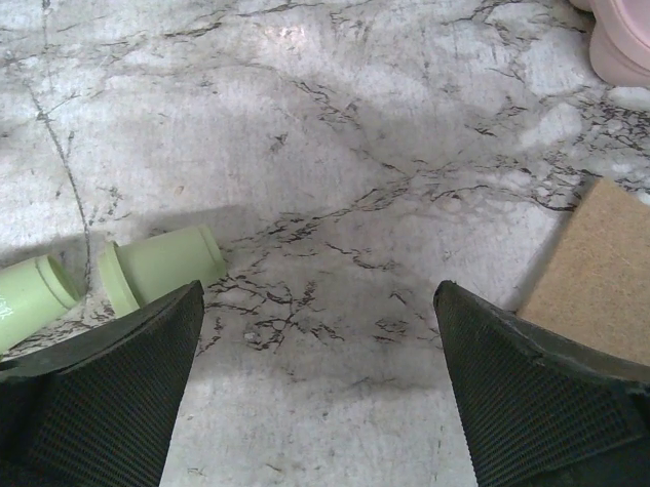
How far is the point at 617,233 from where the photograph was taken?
18.7 centimetres

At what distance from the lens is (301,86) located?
0.686 feet

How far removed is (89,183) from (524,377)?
0.640 ft

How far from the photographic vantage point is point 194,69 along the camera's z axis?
0.685 ft

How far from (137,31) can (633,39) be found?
0.24m

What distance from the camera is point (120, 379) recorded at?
89 millimetres

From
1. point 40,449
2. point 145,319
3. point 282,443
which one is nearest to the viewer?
point 40,449

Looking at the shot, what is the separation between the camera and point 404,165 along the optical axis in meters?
0.20

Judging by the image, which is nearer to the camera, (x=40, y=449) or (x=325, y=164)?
(x=40, y=449)

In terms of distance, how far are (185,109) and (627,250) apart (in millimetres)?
223

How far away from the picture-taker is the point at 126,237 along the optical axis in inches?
7.26

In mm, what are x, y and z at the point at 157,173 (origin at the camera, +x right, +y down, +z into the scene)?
(-80, -34, 193)

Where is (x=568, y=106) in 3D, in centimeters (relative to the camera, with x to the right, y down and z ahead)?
(13.1, -7.4, 21.4)

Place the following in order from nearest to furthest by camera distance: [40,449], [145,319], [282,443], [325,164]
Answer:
[40,449] < [145,319] < [282,443] < [325,164]

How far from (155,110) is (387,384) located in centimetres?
17.3

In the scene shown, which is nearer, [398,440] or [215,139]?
[398,440]

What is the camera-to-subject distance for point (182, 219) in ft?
0.62

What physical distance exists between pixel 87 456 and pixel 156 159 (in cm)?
14.8

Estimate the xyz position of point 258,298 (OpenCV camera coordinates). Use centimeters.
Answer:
(-3.0, 2.5, 18.0)

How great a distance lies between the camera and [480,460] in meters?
0.11

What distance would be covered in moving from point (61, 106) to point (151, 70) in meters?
0.05

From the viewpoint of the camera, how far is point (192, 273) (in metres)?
0.16

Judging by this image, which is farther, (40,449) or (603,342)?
(603,342)
